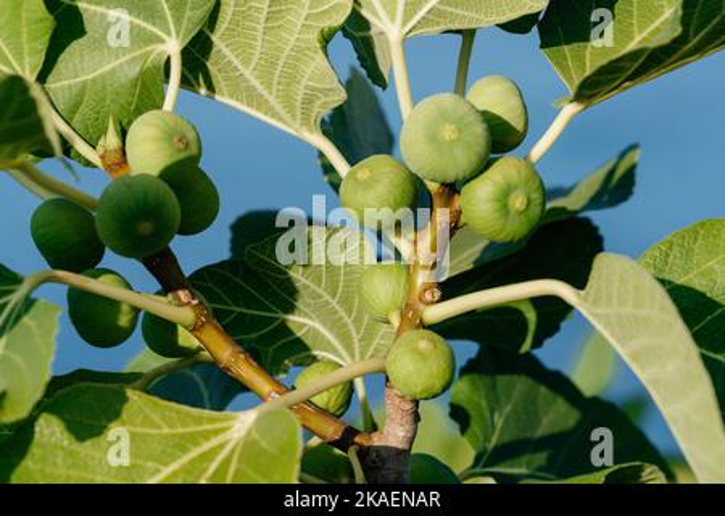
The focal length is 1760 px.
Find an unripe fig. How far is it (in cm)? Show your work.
Pixel: (445, 139)
Edges: (406, 121), (487, 158)
Size in pixels = sqrt((487 - 406)**2 + (158 - 121)**2) = 89 px
Actual size ~ 3.6 cm
Distance = focal length * actual size / size in pixels = 1760 * 3.6 / 89 = 71.2 cm
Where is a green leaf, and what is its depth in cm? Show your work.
Pixel: (537, 420)
Edges: (453, 392), (666, 465)
Size in pixels = sqrt((666 - 453)**2 + (465 - 392)**2) = 225 px
Actual size ~ 12.6 cm
Distance = focal length * actual size / size in pixels = 1760 * 12.6 / 225 = 98.6 cm
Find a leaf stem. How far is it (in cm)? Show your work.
Pixel: (115, 295)
Edges: (28, 276), (195, 316)
Size in pixels = sqrt((195 - 28)**2 + (316 - 276)**2) = 172 px
Actual size ~ 6.9 cm
Distance = focal length * actual size / size in pixels = 1760 * 6.9 / 172 = 70.6 cm
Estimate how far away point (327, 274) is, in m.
0.809
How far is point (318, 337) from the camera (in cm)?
82.9
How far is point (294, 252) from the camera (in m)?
0.804
